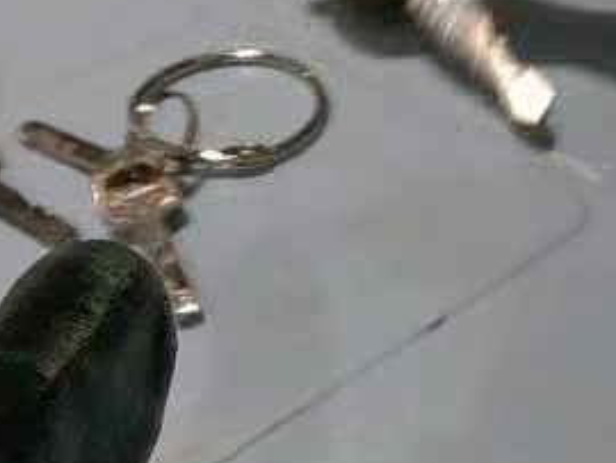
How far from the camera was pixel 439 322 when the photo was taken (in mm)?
156

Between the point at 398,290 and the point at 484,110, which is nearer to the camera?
the point at 398,290

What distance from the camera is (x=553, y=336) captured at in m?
0.150

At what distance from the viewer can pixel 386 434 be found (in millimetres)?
141

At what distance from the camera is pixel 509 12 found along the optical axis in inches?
8.84

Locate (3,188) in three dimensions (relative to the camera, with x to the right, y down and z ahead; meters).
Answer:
(-0.060, -0.009, 0.189)

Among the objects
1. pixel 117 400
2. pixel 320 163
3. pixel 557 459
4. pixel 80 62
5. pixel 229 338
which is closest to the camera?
pixel 117 400

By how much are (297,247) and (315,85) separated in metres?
0.050

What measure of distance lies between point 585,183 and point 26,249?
107 millimetres

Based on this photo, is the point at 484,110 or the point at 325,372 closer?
the point at 325,372

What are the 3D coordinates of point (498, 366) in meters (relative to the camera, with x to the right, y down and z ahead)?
(0.031, 0.021, 0.147)

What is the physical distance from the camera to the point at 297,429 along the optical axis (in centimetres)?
14.4

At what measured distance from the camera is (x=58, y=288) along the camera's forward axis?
88mm

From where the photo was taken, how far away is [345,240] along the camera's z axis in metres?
0.172

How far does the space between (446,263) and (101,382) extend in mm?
94

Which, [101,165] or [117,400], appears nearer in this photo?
[117,400]

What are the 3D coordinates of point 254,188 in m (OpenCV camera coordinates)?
(-0.010, -0.009, 0.185)

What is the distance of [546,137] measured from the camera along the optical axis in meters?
0.188

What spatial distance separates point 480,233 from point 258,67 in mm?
73

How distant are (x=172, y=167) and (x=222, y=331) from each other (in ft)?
0.146

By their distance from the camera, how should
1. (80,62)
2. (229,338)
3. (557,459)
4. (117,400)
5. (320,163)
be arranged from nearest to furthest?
1. (117,400)
2. (557,459)
3. (229,338)
4. (320,163)
5. (80,62)

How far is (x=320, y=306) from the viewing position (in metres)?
0.161

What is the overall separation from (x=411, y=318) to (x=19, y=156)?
0.307ft
